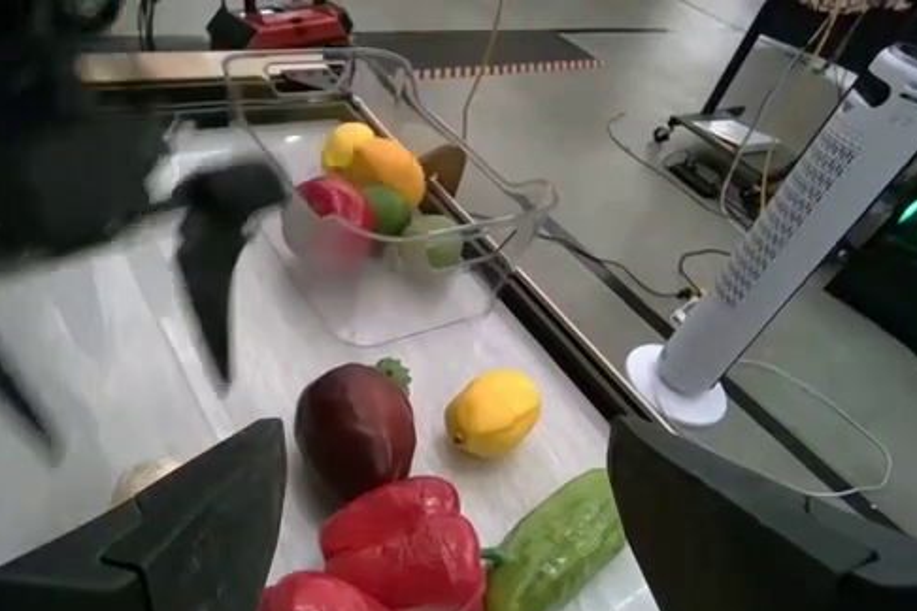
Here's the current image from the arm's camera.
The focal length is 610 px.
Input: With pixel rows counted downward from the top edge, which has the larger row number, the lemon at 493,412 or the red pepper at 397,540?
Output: the red pepper
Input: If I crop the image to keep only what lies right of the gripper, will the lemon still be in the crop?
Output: yes
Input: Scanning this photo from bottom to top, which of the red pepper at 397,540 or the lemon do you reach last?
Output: the lemon
